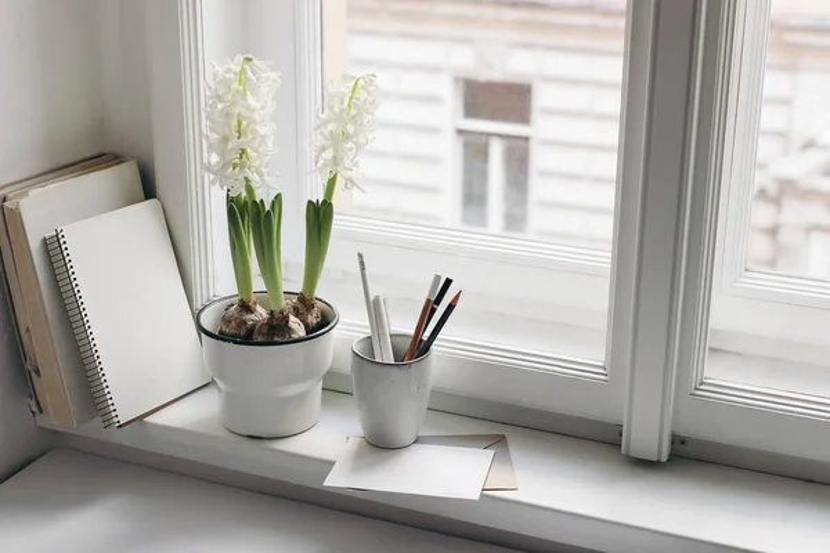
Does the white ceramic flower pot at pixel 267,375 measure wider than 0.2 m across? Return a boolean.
False
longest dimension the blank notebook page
0.19 m end to end.
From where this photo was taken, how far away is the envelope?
About 1.60 m from the camera.
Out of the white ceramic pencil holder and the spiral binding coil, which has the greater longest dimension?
It'd be the spiral binding coil.
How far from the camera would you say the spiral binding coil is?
Roughly 1.59 m.
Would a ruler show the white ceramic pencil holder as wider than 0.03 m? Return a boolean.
True
